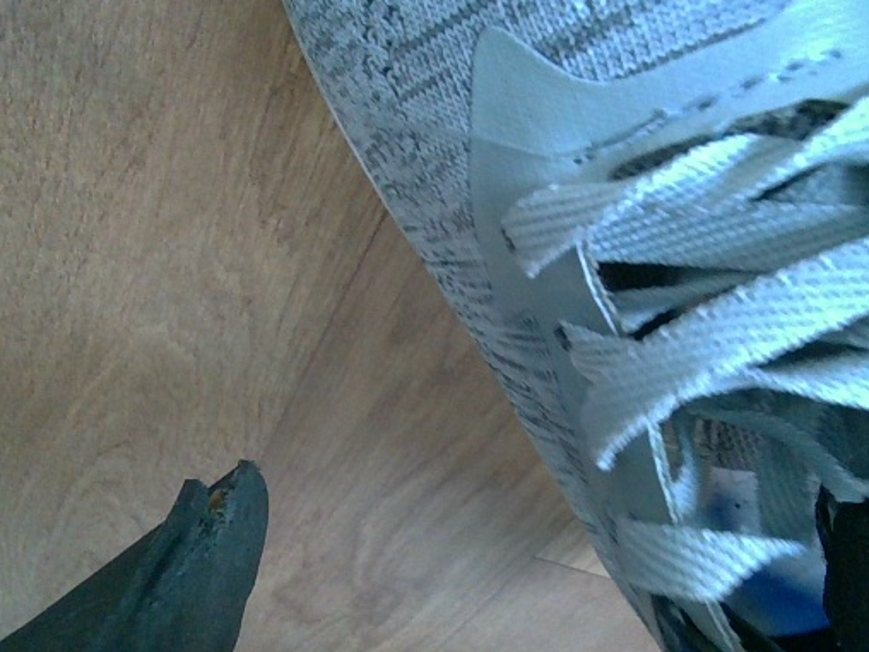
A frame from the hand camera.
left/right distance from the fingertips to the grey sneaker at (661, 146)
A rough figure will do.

0.01m to the right

